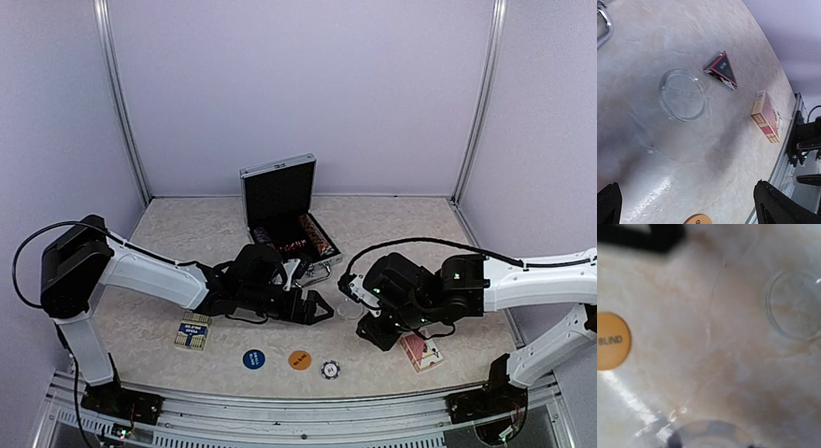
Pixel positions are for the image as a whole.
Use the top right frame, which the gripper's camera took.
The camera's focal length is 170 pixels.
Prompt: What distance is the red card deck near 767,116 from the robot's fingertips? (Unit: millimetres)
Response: About 235 mm.

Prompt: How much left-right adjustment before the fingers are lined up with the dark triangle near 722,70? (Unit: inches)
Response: For the dark triangle near 722,70: 2.2 in to the right.

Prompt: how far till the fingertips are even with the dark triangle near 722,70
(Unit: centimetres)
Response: The dark triangle near 722,70 is 18.1 cm ahead.

